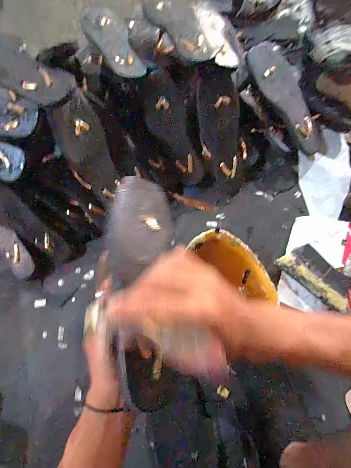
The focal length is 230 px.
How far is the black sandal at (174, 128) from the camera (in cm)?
51.0
